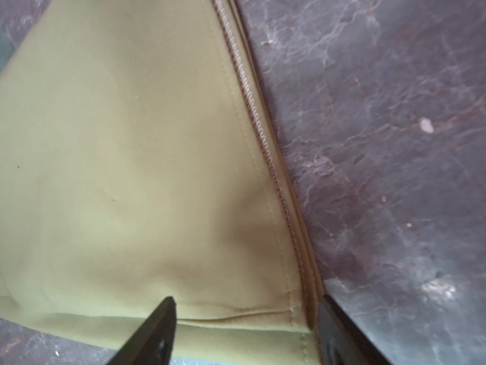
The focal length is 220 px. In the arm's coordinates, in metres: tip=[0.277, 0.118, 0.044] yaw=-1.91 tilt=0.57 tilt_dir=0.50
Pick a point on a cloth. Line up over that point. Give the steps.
Cloth: at (117, 194)
Where the gripper would land: (260, 283)
Offset right in the picture ≈ -0.091 m
Offset up in the picture ≈ 0.041 m
Picture right, in the arm's axes = (cos(yaw), sin(yaw)) = (cos(-1.91), sin(-1.91)) = (-0.333, -0.943)
Picture up, in the arm's axes = (-sin(yaw), cos(yaw)) = (0.943, -0.333)
Move = offset right * picture right + offset up * picture up = -0.091 * (-0.333, -0.943) + 0.041 * (0.943, -0.333) = (0.069, 0.072) m
New position = tip + move = (0.277, 0.118) + (0.069, 0.072) = (0.346, 0.190) m
Distance to move = sqrt(0.069^2 + 0.072^2) = 0.100 m
Lined up before the move (within 0.02 m)? 0.100 >= 0.02, so no
